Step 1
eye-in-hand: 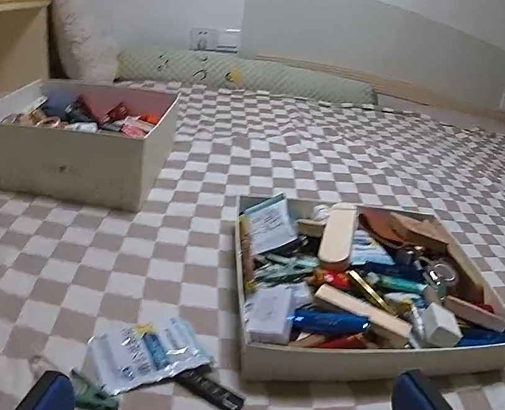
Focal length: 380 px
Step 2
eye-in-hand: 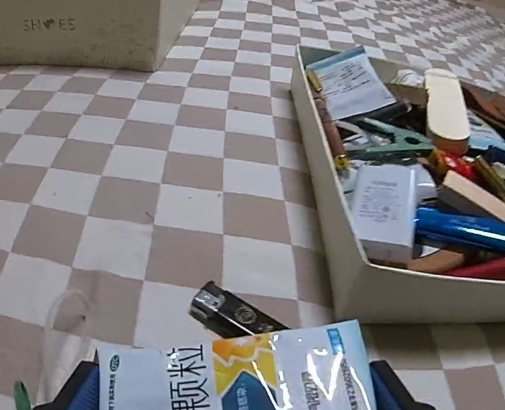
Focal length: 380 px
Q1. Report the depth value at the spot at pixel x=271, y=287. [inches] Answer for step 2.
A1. 7.6 inches.

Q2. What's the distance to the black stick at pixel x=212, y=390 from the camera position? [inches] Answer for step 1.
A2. 10.9 inches.

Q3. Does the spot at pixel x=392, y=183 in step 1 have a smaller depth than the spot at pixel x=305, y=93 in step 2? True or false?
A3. False.

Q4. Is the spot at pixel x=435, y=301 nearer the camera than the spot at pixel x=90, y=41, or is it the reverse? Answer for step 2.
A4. The spot at pixel x=435, y=301.

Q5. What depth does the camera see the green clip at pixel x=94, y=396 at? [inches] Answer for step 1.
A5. 9.6 inches.

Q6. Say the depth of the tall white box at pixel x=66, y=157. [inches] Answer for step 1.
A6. 19.1 inches.

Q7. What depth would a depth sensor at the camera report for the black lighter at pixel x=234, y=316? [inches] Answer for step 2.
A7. 6.6 inches.

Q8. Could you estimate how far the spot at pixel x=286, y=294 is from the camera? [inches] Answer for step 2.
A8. 7.6 inches.

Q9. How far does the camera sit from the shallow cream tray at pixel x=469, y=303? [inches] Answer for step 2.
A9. 6.7 inches.

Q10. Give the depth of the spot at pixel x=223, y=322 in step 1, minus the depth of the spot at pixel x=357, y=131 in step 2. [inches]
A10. 4.5 inches.

